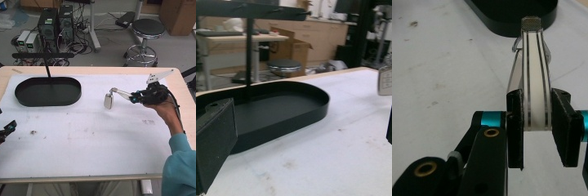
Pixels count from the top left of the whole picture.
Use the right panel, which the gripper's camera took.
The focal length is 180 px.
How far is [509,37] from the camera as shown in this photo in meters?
0.329

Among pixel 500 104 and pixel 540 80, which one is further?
pixel 500 104

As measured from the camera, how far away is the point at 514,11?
376 millimetres

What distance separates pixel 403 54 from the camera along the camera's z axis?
1.186 ft

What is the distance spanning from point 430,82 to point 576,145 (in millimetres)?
272

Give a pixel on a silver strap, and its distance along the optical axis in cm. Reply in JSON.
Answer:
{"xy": [532, 69], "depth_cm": 9.2}

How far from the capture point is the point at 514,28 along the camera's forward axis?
1.014ft

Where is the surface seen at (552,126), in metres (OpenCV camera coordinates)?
(0.030, 0.013, 0.081)

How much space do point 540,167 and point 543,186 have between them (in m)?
0.019

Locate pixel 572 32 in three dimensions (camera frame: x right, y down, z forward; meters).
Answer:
(0.151, -0.121, 0.304)

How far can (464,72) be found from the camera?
0.987 feet

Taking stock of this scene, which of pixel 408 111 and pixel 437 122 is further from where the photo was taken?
pixel 408 111

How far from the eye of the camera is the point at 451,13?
0.418 meters

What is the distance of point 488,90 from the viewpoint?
0.269 metres

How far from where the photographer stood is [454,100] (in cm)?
27.1

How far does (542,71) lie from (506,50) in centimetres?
23.1

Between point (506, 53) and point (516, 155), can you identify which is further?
point (506, 53)

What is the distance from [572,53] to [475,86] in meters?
0.167
